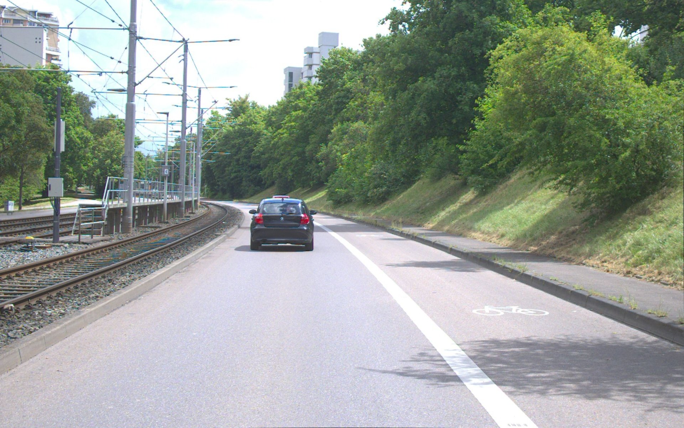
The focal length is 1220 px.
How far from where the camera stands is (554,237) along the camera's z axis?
30489 mm

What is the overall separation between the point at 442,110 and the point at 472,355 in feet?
147

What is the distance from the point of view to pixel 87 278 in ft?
71.8

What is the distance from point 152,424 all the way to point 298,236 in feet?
77.3

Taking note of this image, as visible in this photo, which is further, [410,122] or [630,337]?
[410,122]

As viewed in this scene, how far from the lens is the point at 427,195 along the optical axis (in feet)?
226

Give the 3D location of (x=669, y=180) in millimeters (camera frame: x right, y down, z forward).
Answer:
(7386, -648, 27306)

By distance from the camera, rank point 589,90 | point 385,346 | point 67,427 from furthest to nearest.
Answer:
point 589,90 > point 385,346 > point 67,427

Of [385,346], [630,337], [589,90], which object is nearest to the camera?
[385,346]

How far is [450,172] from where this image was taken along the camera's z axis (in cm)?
6947

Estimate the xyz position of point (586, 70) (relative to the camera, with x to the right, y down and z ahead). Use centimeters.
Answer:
(552, -309, 2726)

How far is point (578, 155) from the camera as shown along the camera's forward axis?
2762 cm

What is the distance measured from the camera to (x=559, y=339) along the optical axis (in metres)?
13.2

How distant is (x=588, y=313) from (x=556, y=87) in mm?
11655

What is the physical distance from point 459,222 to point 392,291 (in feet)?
89.7

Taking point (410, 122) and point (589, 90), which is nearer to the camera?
point (589, 90)

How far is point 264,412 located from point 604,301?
874cm

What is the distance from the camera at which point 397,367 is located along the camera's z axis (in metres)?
11.1

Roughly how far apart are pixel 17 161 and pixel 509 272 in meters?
56.9

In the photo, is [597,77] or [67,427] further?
[597,77]

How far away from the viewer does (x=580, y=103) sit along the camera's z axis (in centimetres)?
2732

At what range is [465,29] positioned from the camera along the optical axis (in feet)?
192

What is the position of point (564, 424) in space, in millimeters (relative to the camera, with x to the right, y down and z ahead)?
(1538, 1454, 8343)
